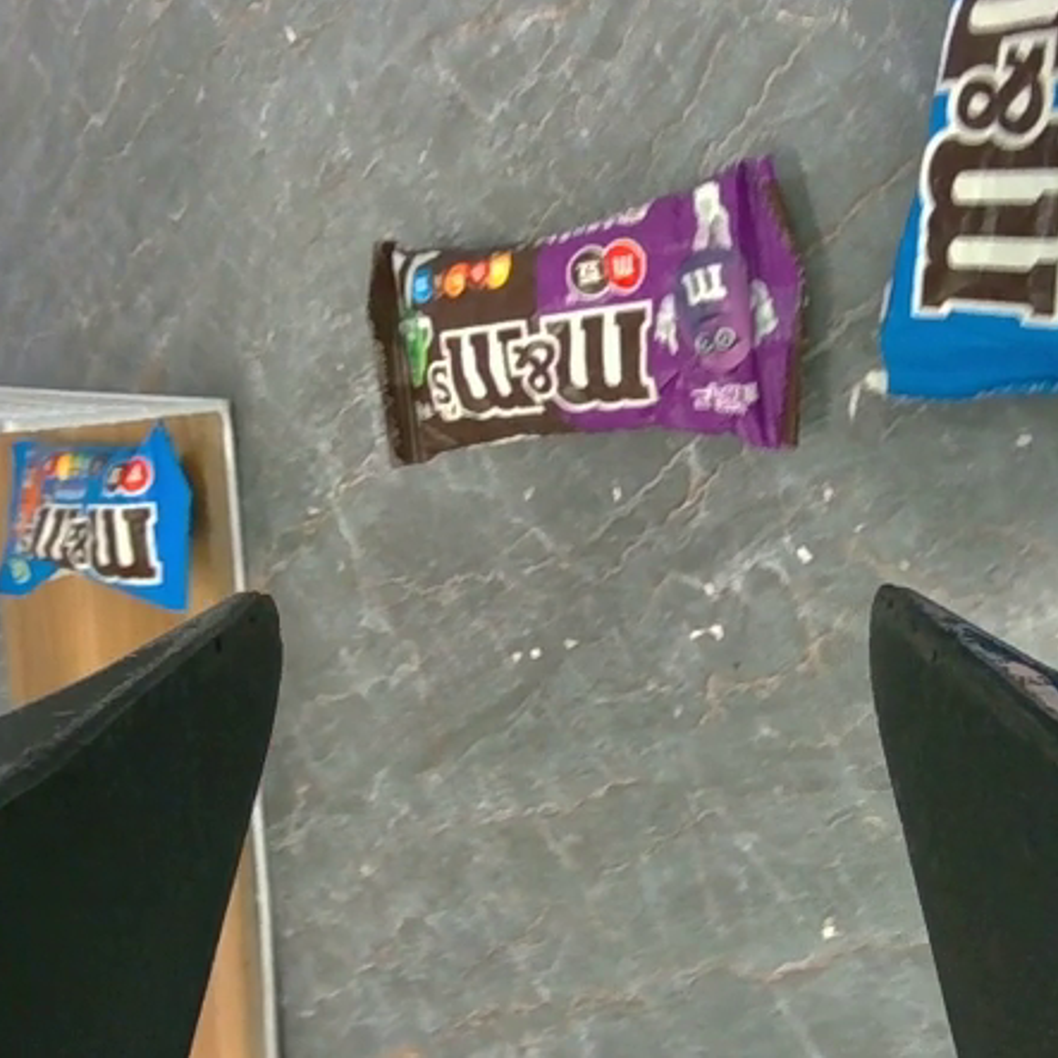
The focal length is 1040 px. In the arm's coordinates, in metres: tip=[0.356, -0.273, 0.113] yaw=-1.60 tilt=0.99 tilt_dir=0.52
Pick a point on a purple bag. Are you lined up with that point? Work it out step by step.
Purple bag: at (586, 352)
Where the gripper would land if lowered straight down: (851, 541)
Offset right in the picture ~ -0.056 m
Offset up in the picture ~ 0.042 m
Picture right, in the arm's axes = (cos(yaw), sin(yaw)) = (cos(-1.60), sin(-1.60)) = (-0.029, -1.000)
Picture up, in the arm's axes = (-sin(yaw), cos(yaw)) = (1.000, -0.029)
Move = offset right * picture right + offset up * picture up = -0.056 * (-0.029, -1.000) + 0.042 * (1.000, -0.029) = (0.044, 0.055) m
New position = tip + move = (0.356, -0.273) + (0.044, 0.055) = (0.400, -0.218) m
Length of the move = sqrt(0.044**2 + 0.055**2) = 0.070 m
Lined up (within 0.02 m)? 0.070 >= 0.02, so no
